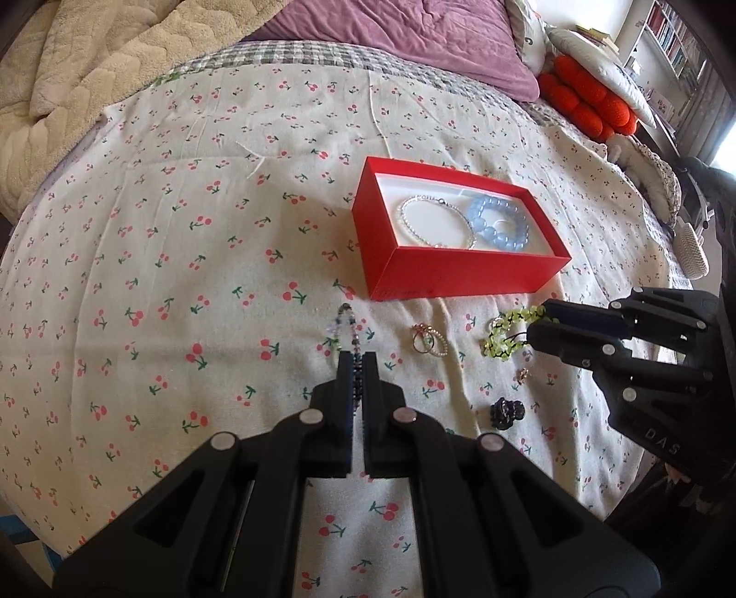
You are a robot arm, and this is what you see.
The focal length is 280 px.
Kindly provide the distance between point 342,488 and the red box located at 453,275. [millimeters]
153
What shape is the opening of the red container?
Rectangular
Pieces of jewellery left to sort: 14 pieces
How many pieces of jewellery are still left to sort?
There are 14 pieces of jewellery left to sort.
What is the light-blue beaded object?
A bracelet
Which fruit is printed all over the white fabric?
Cherries
